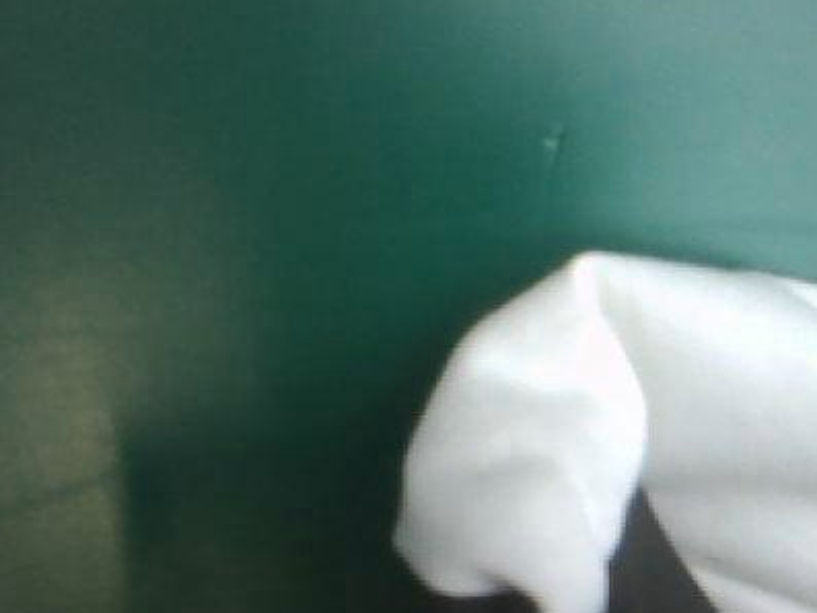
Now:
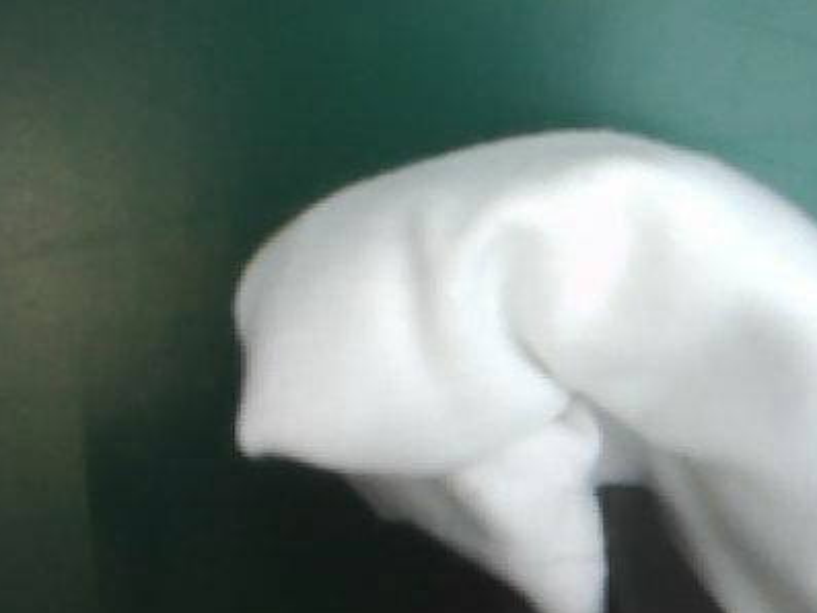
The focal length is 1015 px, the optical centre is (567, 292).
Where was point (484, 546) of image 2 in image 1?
moved
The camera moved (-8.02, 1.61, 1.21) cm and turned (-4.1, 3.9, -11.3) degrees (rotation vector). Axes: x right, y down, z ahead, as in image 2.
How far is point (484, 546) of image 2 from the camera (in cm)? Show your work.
In image 1: it moved, so can't triangulate
Depth by eye ≈ 9.7 cm
